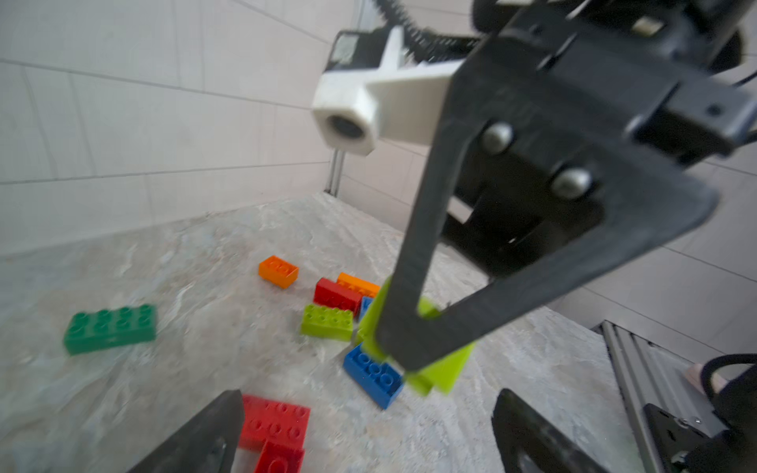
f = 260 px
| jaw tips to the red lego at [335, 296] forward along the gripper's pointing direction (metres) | 0.223 |
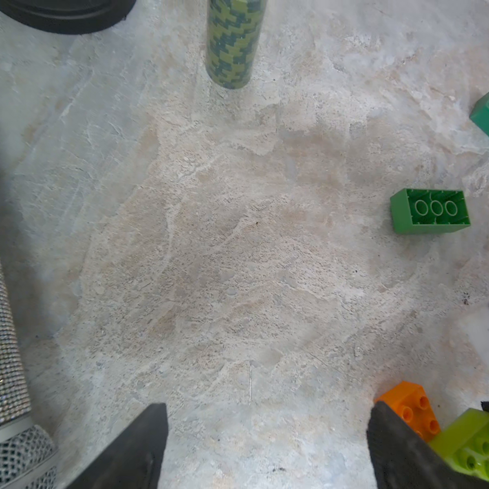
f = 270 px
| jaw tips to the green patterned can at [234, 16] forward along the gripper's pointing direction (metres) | 0.159 |
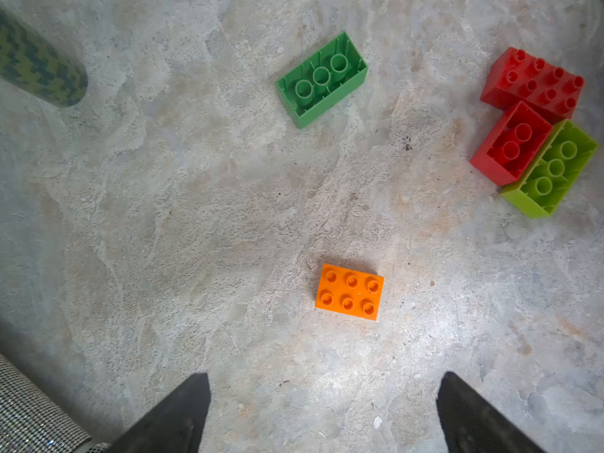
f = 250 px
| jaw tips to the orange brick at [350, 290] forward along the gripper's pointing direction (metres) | 0.089 |
